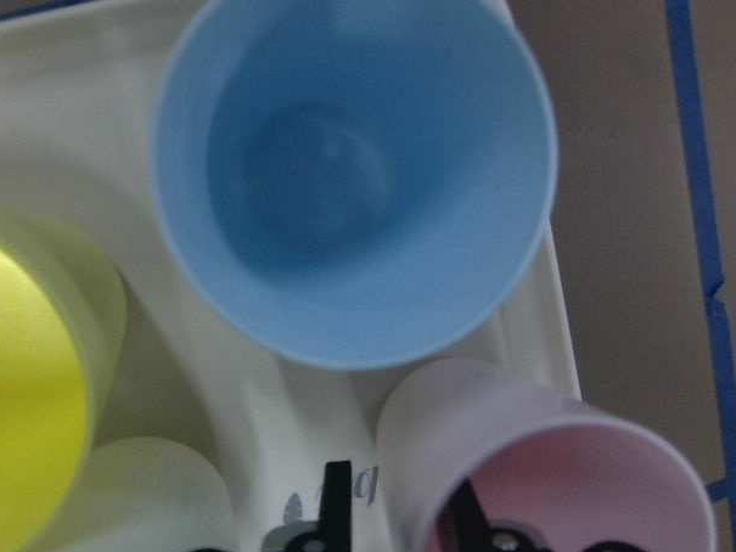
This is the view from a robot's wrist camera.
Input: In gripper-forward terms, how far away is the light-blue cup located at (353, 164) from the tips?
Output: Approximately 32 millimeters.
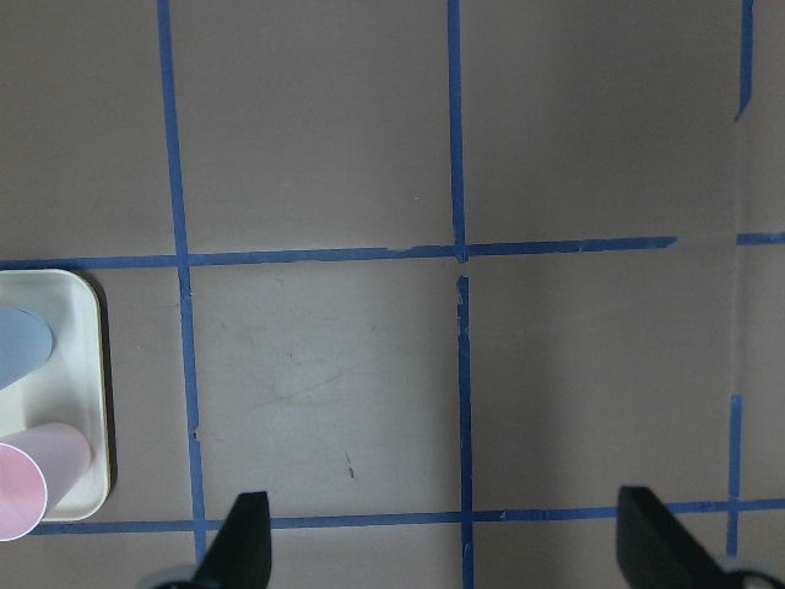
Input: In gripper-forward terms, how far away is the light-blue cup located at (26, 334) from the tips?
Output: Approximately 297 millimeters.
